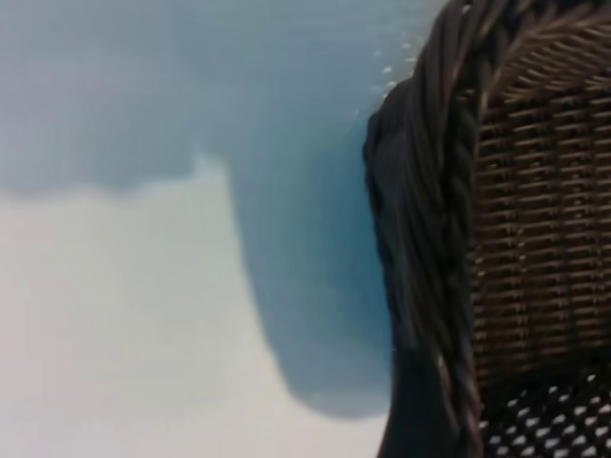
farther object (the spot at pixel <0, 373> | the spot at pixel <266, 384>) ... the spot at pixel <266, 384>
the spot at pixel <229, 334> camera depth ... 201 millimetres
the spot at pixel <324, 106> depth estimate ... 190 millimetres
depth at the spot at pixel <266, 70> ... 181 millimetres
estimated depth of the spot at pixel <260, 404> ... 212 millimetres
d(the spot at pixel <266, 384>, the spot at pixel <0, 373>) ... 99 millimetres
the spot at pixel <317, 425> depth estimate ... 223 millimetres
